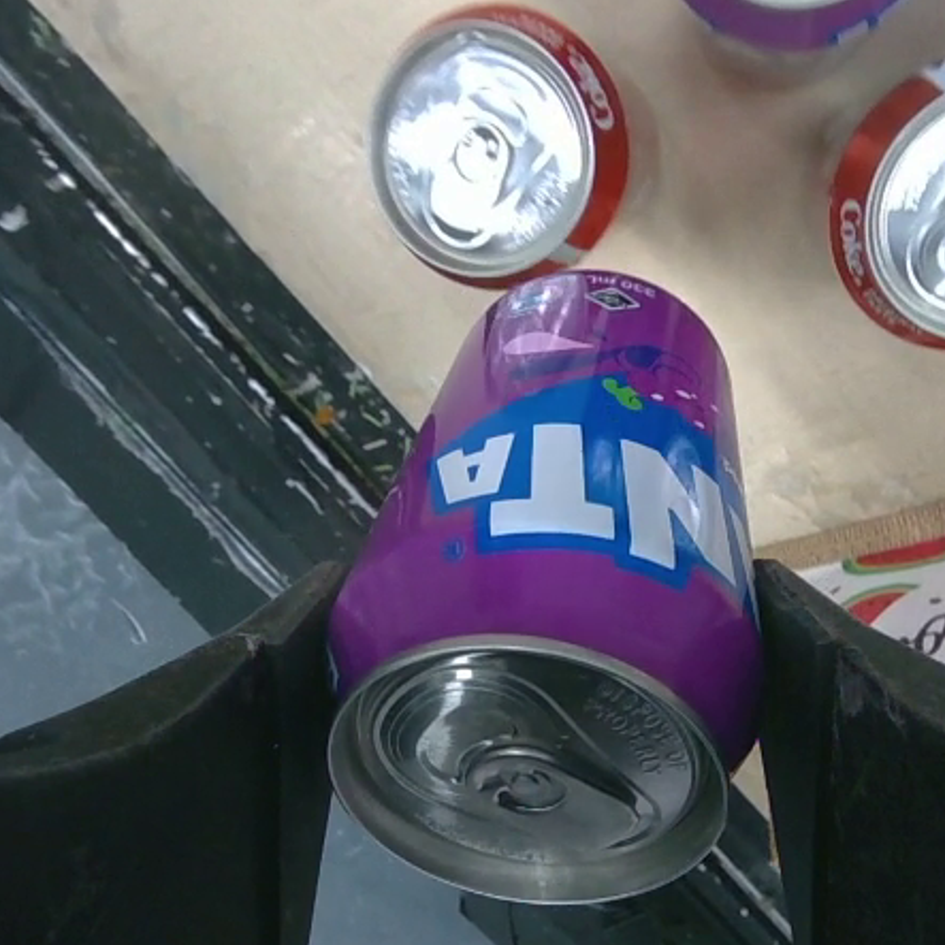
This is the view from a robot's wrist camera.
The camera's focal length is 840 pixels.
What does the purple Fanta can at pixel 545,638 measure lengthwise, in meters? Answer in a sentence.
A ruler laid along the purple Fanta can at pixel 545,638 would read about 0.112 meters.

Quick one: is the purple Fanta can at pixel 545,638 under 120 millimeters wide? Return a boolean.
True

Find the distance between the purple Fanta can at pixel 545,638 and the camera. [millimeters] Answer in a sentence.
Along the camera's viewing axis, the purple Fanta can at pixel 545,638 is 97 millimeters out.

